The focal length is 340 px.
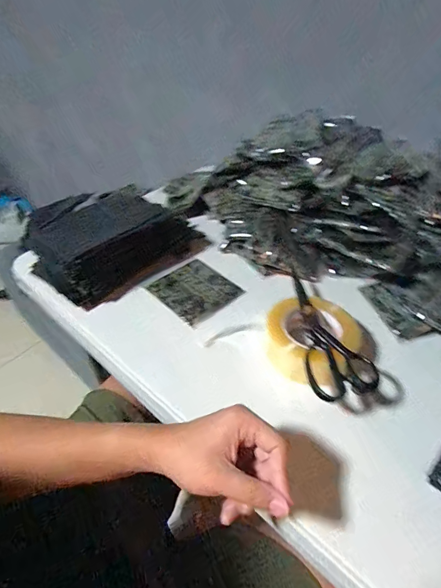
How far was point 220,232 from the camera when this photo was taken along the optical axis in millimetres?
756

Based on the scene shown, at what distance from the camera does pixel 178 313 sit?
544 mm

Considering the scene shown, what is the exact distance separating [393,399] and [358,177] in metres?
0.339

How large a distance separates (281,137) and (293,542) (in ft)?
2.121

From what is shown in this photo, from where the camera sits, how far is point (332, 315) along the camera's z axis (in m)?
0.479

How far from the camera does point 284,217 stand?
2.059 ft

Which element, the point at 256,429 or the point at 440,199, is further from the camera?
the point at 440,199

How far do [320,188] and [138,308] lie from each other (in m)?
0.362

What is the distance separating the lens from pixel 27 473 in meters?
0.341

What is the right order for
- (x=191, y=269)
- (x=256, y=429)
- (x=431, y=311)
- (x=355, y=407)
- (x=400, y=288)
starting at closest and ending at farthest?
(x=256, y=429) < (x=355, y=407) < (x=431, y=311) < (x=400, y=288) < (x=191, y=269)

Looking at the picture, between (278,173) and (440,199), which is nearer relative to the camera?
(440,199)

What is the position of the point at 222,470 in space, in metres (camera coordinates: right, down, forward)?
(0.001, 0.152, 0.304)

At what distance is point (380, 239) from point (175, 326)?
1.175ft

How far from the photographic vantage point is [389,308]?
0.548m

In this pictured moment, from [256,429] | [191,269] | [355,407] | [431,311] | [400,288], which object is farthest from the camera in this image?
[191,269]

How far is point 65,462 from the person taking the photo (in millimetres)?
339

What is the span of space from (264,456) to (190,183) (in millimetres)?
633

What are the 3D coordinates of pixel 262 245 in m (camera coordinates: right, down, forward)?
(0.074, -0.085, 0.598)

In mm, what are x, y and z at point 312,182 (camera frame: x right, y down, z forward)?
(163, -199, 607)

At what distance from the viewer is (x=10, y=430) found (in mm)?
356

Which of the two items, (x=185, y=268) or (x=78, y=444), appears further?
(x=185, y=268)

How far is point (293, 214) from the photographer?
62.2 cm

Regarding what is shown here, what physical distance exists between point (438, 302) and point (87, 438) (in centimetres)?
48.3
